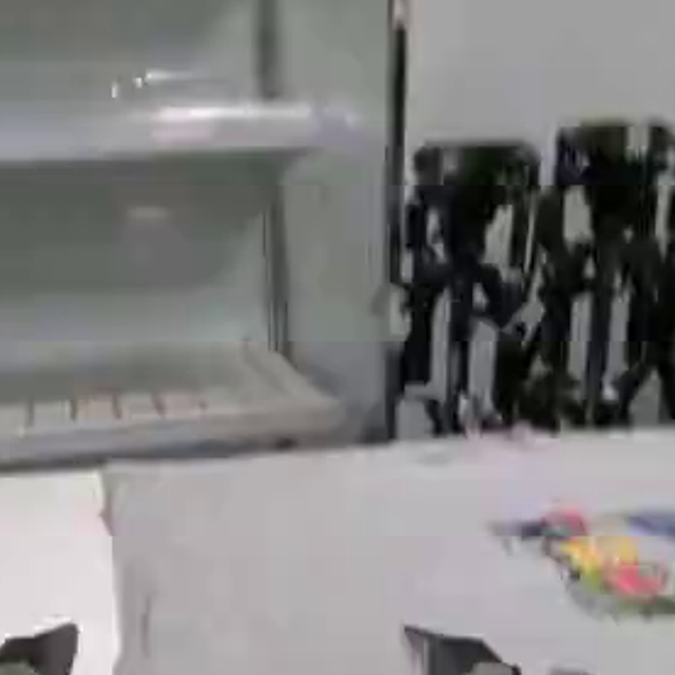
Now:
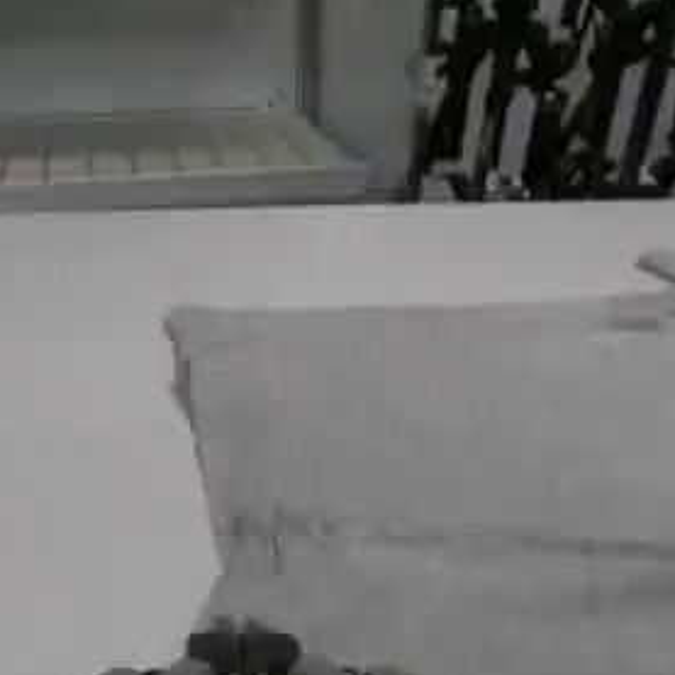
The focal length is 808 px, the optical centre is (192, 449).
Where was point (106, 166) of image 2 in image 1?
[89, 411]
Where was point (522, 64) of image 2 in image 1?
[479, 300]
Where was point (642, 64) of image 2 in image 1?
[587, 296]
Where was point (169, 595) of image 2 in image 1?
out of view
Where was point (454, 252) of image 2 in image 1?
[440, 499]
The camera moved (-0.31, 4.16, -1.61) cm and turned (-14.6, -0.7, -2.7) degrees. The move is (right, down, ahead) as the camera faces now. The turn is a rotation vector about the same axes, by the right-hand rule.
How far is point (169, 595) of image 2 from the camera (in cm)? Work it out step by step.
Same point in image 1: out of view, so can't triangulate
Depth: about 28.5 cm
